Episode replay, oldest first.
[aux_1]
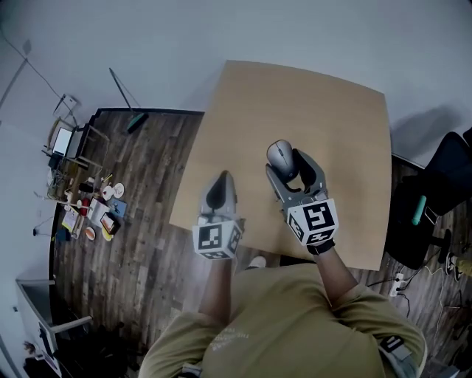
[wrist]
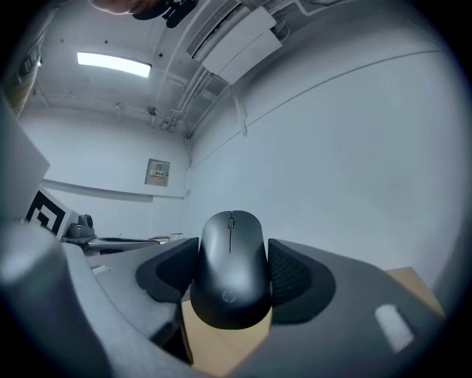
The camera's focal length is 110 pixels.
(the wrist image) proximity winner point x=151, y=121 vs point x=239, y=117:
Point x=239, y=117.
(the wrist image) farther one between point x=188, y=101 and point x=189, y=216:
Point x=189, y=216.
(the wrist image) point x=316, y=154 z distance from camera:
0.63 metres.
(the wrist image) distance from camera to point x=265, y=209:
0.90 metres.
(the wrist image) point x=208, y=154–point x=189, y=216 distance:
1.26 metres.
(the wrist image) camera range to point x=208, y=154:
1.78 metres.
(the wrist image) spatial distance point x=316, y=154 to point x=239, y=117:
0.98 metres.
